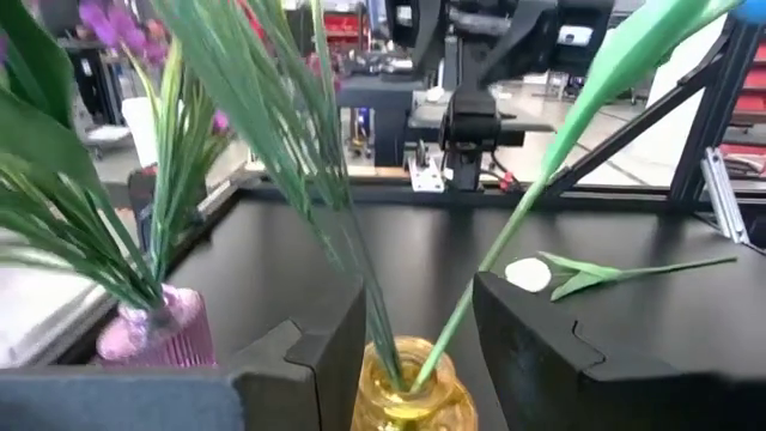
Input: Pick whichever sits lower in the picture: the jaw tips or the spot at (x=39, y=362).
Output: The spot at (x=39, y=362).
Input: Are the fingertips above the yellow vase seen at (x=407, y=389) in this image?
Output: Yes.
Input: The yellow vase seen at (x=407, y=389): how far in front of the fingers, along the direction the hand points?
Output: Approximately 0.037 metres.
